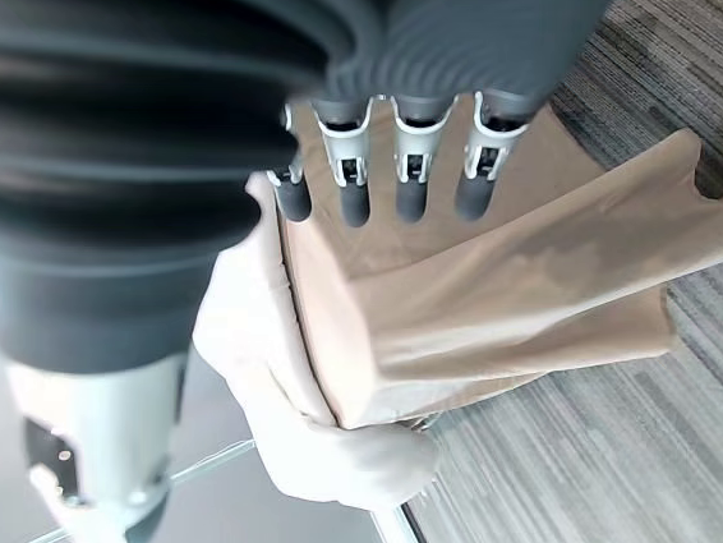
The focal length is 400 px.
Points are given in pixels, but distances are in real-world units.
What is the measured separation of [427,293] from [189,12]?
313 millimetres

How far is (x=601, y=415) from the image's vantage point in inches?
27.61

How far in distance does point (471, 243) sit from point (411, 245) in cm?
5.2

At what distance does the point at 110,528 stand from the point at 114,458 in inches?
1.03

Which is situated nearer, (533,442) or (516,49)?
(516,49)

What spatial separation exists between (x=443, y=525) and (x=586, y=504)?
513 millimetres

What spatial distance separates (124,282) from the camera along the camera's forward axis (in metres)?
0.064

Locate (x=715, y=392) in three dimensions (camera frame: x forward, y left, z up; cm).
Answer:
(56.3, -49.0, -16.8)

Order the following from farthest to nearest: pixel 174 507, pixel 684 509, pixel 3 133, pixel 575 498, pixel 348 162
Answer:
pixel 174 507 > pixel 575 498 > pixel 684 509 > pixel 348 162 > pixel 3 133

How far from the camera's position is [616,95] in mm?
590

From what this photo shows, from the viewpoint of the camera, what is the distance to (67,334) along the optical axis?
6.6cm

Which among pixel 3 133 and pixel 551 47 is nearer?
pixel 3 133

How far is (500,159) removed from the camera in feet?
0.428

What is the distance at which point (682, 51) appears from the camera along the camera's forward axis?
515 mm

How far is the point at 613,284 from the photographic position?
35.5 centimetres

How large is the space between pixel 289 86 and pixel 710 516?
2.756 feet

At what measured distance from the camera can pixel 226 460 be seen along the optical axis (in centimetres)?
124.1

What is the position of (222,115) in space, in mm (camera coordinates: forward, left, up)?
(62, 21, 24)

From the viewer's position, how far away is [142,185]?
60 millimetres

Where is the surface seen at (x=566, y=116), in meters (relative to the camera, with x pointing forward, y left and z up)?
(0.656, -0.322, 0.242)

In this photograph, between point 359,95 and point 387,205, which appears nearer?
point 359,95

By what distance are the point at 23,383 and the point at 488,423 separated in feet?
3.206

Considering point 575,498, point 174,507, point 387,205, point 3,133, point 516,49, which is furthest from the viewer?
point 174,507
